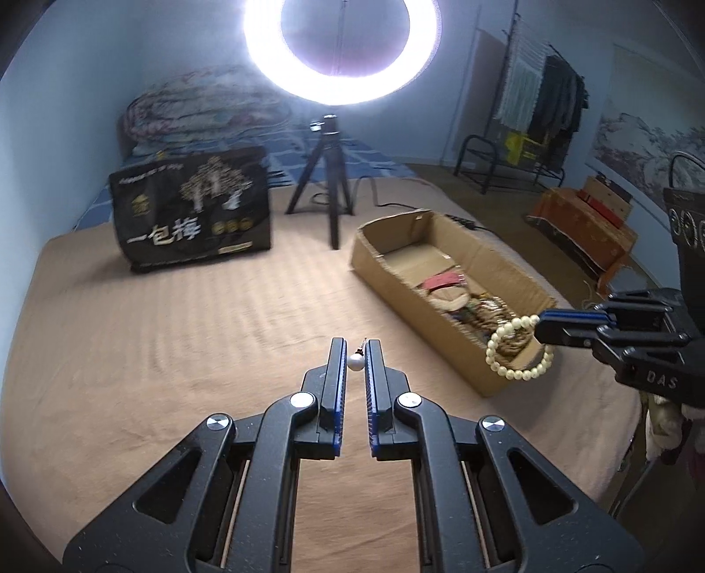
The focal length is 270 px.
d(the spot at pixel 432,484, the spot at pixel 467,249) (inches) = 15.7
the spot at pixel 360,456 z-depth (inches) = 7.8
larger camera distance the spot at pixel 132,239 or the spot at pixel 442,119 = spot at pixel 442,119
dist the spot at pixel 282,107 to the spot at pixel 360,456 (inches) = 46.3
the spot at pixel 282,107 depth (inches) = 37.0
